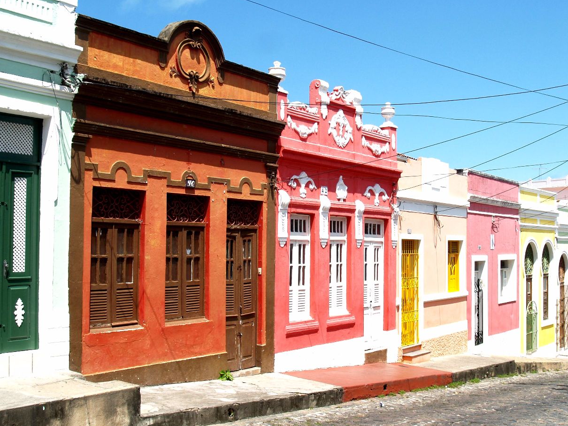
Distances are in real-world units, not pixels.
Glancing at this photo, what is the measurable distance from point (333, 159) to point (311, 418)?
5.36 meters

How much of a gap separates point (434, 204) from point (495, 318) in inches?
197

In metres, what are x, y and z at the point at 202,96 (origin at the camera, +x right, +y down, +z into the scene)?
(-1.22, -1.74, 10.22)

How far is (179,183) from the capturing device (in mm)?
9801

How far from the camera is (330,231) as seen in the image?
43.2 ft

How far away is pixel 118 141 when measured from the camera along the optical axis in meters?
9.01

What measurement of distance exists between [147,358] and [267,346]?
267 centimetres

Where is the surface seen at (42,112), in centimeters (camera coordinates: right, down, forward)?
(-283, -118, 805)

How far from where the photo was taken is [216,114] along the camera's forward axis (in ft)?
34.0

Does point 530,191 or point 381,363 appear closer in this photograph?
point 381,363

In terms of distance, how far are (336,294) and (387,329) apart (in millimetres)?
1981

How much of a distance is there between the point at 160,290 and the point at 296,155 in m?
3.83

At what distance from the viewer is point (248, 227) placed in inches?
443

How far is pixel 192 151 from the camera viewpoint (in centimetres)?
1008

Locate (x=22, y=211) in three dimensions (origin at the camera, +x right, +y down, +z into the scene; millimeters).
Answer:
(-3030, -19, 7944)

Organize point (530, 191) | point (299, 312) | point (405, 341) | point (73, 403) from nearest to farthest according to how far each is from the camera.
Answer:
point (73, 403)
point (299, 312)
point (405, 341)
point (530, 191)

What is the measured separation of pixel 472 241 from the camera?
59.9ft

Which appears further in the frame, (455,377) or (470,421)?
(455,377)

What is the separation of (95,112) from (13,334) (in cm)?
290

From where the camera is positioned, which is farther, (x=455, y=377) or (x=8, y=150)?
(x=455, y=377)

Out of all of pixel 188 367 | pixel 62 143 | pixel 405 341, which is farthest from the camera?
pixel 405 341

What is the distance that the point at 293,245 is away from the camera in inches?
484

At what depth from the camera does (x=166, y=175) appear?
9622mm
